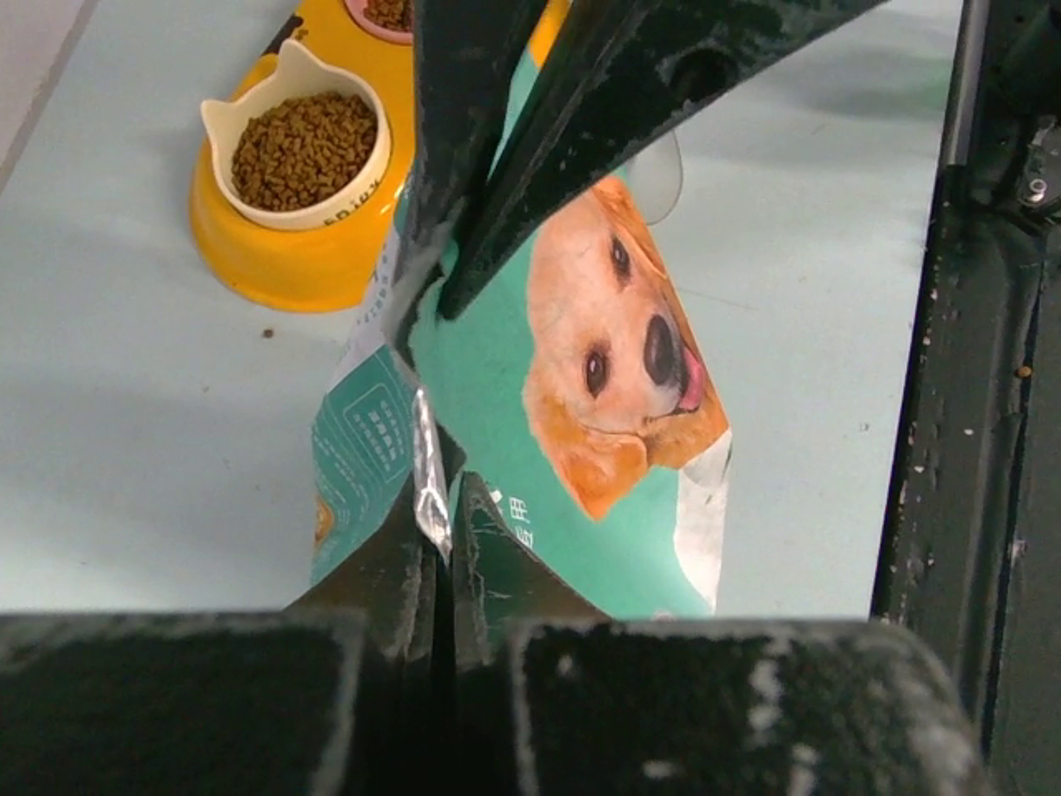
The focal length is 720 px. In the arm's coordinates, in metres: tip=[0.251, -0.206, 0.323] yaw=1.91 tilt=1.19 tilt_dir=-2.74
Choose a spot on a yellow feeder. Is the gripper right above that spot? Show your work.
Yellow feeder: at (299, 257)
Where the gripper would land: (447, 484)
Error right in the image ~ -0.154 m
Error up in the image ~ 0.216 m
Image right, in the arm's axes = (cos(yaw), sin(yaw)) = (cos(1.91), sin(1.91)) = (-0.333, 0.943)
Image up, in the arm's axes = (-sin(yaw), cos(yaw)) = (-0.943, -0.333)
Move = error right * image right + error up * image up = -0.154 * (-0.333, 0.943) + 0.216 * (-0.943, -0.333) = (-0.152, -0.217) m
Goal = tip + move = (0.251, -0.206) + (-0.152, -0.217) = (0.099, -0.423) m
Length of the move = sqrt((-0.152)**2 + (-0.217)**2) = 0.265 m
Lined up (within 0.02 m)? 0.265 >= 0.02, so no
